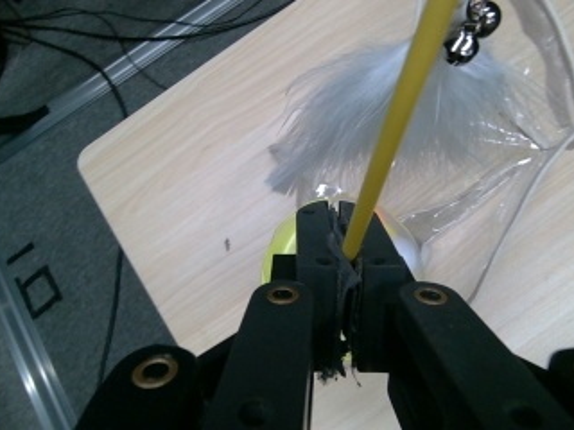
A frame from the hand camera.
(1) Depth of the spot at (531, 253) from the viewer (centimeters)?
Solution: 41.3 cm
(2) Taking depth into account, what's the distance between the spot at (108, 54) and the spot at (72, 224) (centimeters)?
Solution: 57.6 cm
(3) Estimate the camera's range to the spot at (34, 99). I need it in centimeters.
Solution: 131.9 cm
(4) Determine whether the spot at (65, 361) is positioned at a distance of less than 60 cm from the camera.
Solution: no
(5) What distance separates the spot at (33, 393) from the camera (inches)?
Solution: 44.2 in
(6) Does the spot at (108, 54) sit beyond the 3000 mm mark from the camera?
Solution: no
